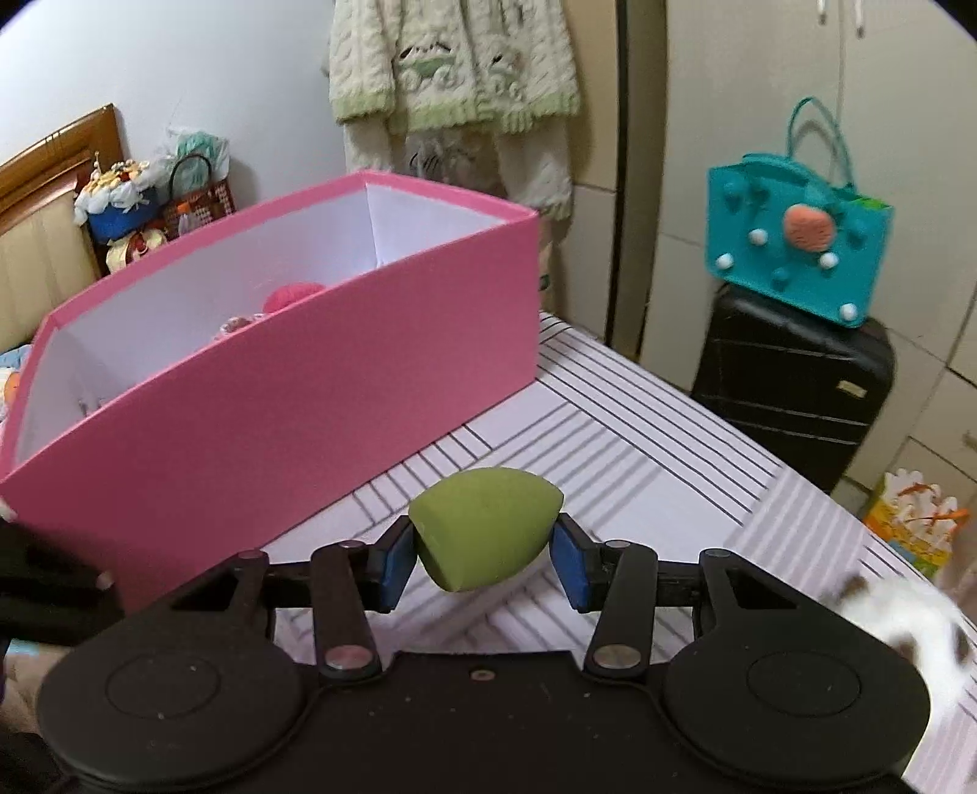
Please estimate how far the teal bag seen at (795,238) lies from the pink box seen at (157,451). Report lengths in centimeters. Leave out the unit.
74.5

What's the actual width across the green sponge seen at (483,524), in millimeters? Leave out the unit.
44

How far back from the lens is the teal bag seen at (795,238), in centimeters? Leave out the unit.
50.8

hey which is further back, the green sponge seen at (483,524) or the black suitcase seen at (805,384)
black suitcase

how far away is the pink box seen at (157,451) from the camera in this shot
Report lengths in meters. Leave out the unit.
0.143

